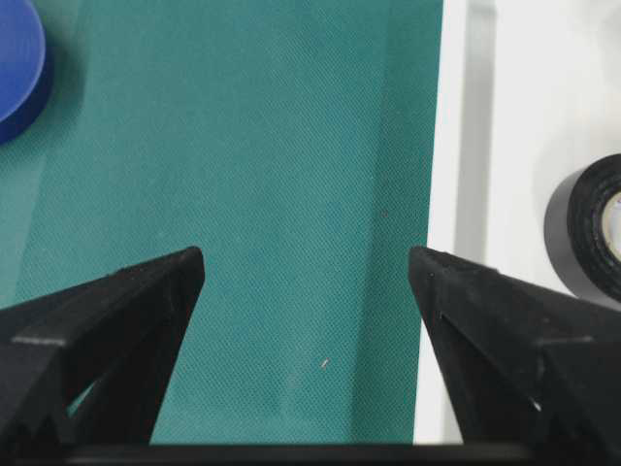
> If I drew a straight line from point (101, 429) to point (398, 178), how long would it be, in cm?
Around 19.6 centimetres
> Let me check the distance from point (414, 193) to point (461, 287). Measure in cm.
Around 17.1 centimetres
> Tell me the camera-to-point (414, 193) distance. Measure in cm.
Around 28.4 centimetres
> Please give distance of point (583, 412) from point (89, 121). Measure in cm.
Around 23.7 centimetres
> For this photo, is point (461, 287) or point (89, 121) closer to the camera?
Point (461, 287)
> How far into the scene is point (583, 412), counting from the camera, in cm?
Around 7.7 centimetres
